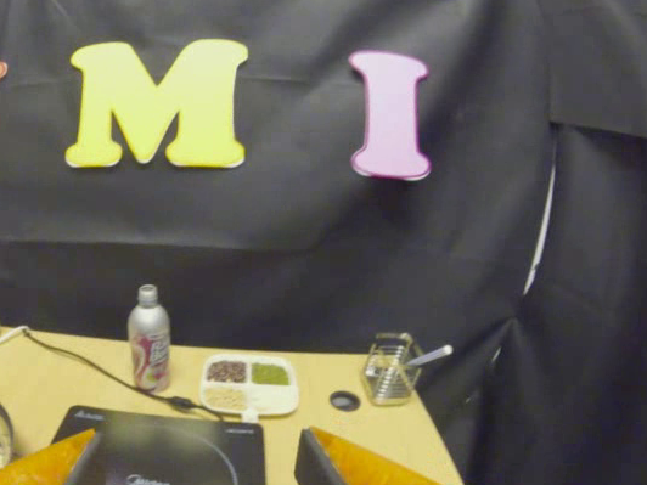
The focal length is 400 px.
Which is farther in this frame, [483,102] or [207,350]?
[483,102]

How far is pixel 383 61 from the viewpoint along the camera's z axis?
2.335 ft

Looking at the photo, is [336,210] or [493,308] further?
[493,308]

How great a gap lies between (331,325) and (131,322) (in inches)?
17.46

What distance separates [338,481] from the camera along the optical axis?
96mm

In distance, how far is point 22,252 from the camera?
62.8 centimetres

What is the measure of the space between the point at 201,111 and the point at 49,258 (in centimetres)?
45.8

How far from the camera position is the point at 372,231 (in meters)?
0.785

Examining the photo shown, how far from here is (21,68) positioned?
0.550m

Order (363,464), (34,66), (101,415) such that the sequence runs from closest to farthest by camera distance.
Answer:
1. (363,464)
2. (101,415)
3. (34,66)

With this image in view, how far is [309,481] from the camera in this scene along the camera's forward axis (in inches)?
4.58

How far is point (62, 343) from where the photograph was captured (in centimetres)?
60.1

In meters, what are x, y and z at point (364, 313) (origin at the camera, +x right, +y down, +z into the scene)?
(0.092, 0.167, 0.830)

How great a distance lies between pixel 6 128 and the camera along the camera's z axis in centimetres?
56.7

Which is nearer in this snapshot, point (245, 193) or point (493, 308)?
point (245, 193)

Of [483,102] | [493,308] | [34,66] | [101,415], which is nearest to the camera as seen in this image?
[101,415]

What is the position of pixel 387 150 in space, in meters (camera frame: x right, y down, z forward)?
(0.134, -0.202, 0.744)

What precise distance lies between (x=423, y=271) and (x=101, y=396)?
2.228 ft

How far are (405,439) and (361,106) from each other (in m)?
0.658

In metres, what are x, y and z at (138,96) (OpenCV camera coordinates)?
(-0.324, -0.329, 0.638)

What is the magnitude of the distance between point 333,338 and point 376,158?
43.4 cm

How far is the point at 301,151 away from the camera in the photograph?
725mm

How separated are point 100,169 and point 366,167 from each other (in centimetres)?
50.8
